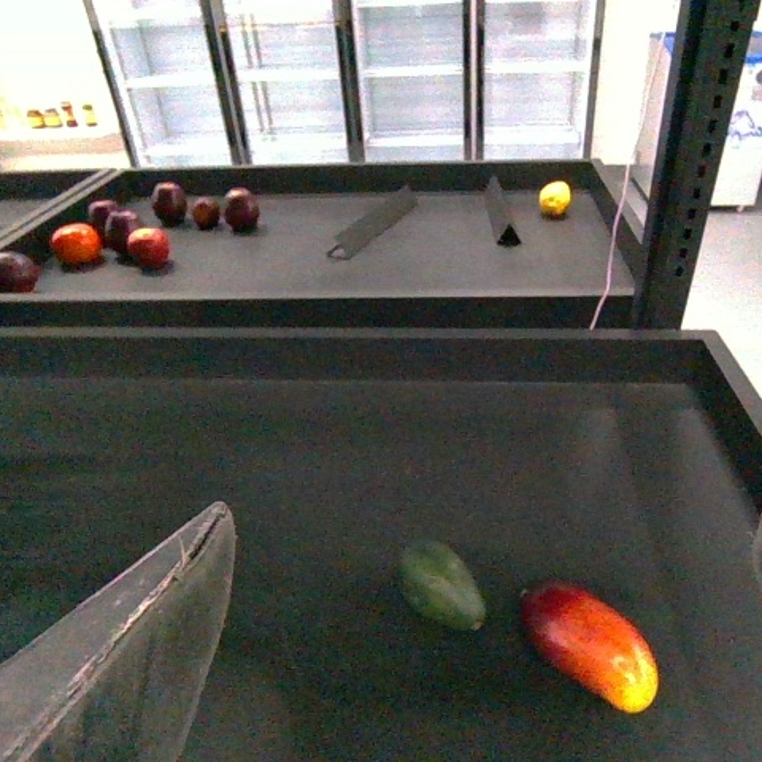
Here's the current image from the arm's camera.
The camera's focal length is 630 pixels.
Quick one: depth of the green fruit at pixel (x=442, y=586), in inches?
20.8 in
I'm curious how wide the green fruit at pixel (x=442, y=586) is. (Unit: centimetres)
5.6 cm
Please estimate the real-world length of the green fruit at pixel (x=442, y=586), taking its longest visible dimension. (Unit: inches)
3.5 in
